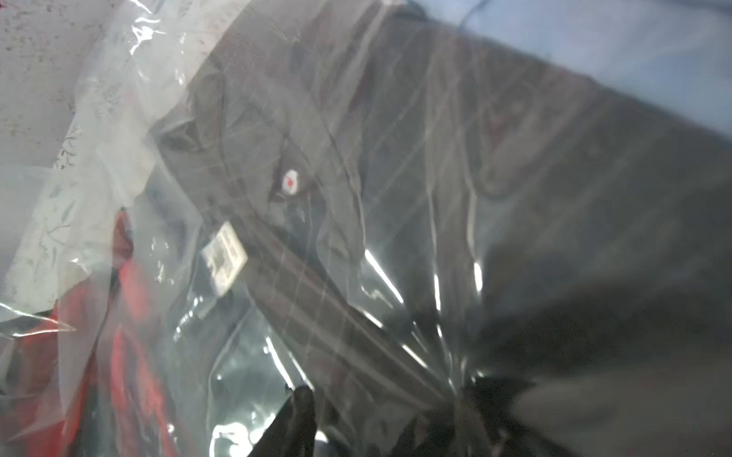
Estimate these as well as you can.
please estimate depth for the spot at pixel (519, 442)
[centimetres] Digits only.
=> 9.2
Straight-line distance, the spot at pixel (54, 299) to the spot at pixel (295, 146), in centimetres? Digits only.
=> 33.5
What is the distance between the camera and the spot at pixel (54, 299), in centimetres? Digits only.
=> 31.3
Q: distance between the spot at pixel (94, 161) and the spot at pixel (73, 14), in centimetres? Digits only.
=> 23.5
Compare the spot at pixel (430, 455) with the spot at pixel (94, 161): which one is closer to the camera?
=> spot at pixel (430, 455)
Depth of the spot at pixel (295, 146) from the viewer, in centimetres? Digits only.
=> 13.1
Please report the distance between the lens and the spot at pixel (73, 14). [centimetres] Digits only.
=> 42.8
